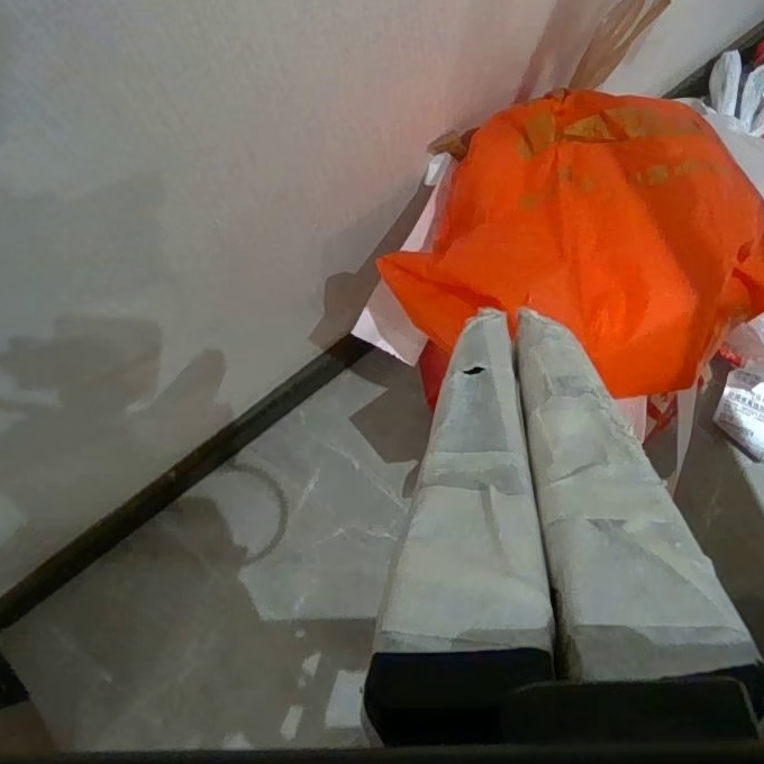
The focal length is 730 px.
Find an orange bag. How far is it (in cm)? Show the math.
Pixel: (608, 230)
Edge pixels: (473, 137), (702, 363)
Span in the image = sqrt((702 - 473)^2 + (363 - 137)^2) = 322 px
Actual span: about 19.5 cm
Depth = focal length * actual span / span in the image = 730 * 19.5 / 322 = 44.2 cm
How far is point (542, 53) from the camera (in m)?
0.485
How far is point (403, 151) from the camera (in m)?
0.469
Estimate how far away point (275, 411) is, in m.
0.687
